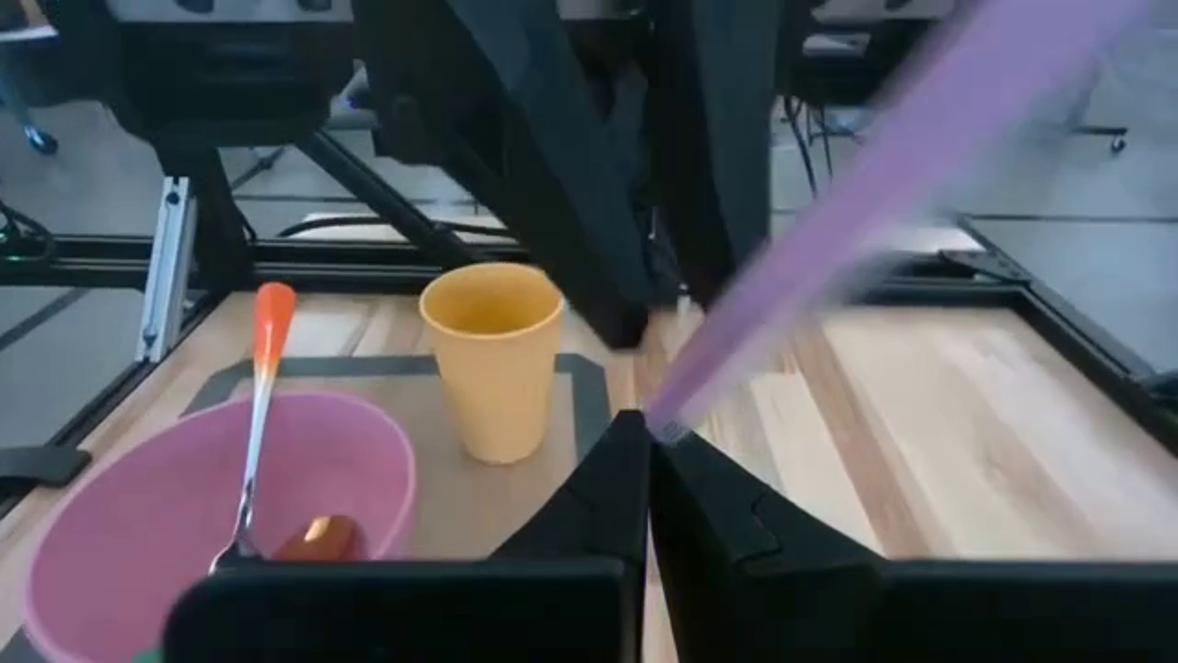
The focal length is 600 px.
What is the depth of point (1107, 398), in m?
0.433
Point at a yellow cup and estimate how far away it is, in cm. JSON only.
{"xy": [492, 302], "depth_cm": 36.5}
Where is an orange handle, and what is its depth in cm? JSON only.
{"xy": [277, 295], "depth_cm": 32.4}
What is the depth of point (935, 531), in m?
0.334
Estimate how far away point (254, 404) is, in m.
0.306
